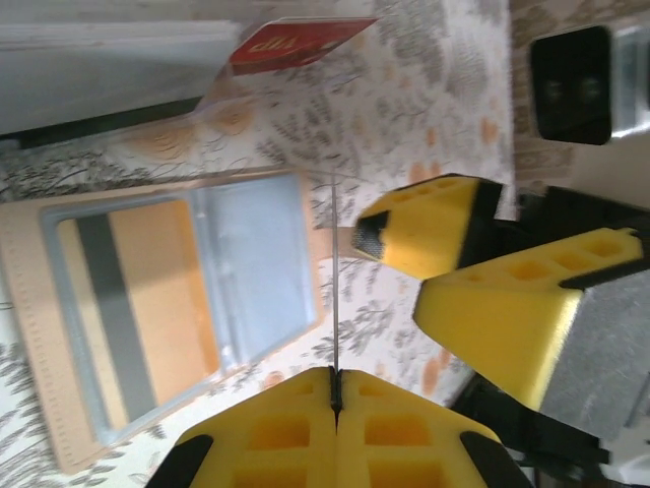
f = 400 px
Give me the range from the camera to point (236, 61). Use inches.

approximately 7.2 inches

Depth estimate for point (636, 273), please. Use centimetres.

approximately 9.5 centimetres

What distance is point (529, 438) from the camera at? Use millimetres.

approximately 433 millimetres

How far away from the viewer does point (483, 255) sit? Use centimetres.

approximately 19.4 centimetres

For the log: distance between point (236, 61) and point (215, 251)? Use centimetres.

approximately 9.0 centimetres

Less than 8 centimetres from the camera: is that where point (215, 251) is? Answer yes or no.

no

